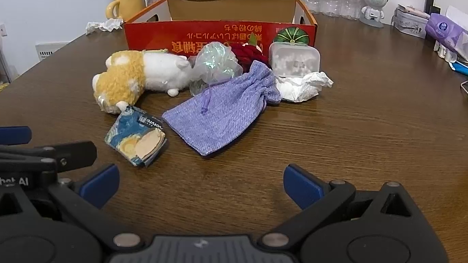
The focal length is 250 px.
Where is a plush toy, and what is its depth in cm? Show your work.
Location: (132, 73)
Endpoints: (93, 90), (188, 61)
Size in the image = √((188 − 93)² + (90 − 61)²) = 99 px
True size ≈ 12.4 cm
Depth = focal length × true size / size in the image = 250 × 12.4 / 99 = 31.3 cm
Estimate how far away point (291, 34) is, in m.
0.365
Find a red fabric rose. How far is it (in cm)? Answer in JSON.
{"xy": [246, 53], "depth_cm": 33.9}
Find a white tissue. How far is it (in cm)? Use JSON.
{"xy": [293, 88], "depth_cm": 30.0}
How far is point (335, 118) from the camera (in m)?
0.278
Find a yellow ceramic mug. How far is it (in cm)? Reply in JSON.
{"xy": [125, 5], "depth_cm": 67.5}
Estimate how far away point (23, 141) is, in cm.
20.6
